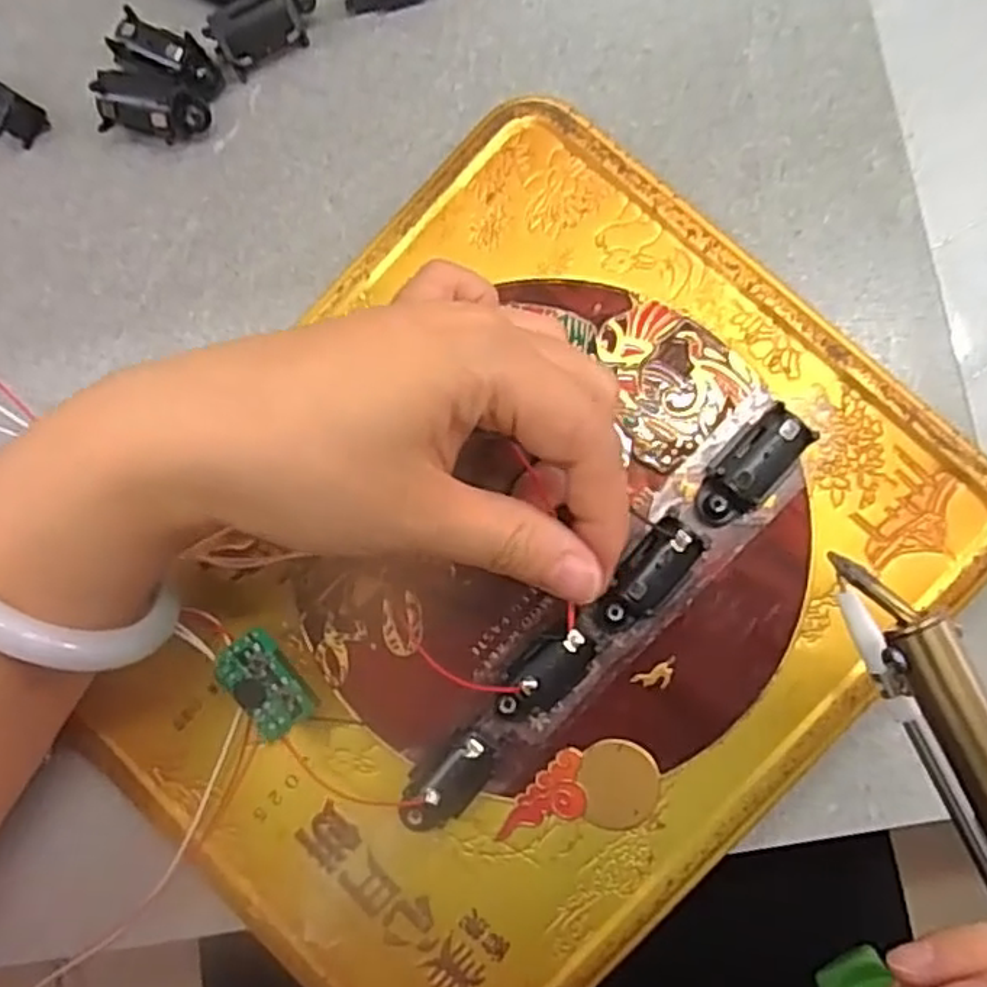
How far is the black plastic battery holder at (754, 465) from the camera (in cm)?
22.8
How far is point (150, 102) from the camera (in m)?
0.256
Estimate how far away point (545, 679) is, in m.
0.223
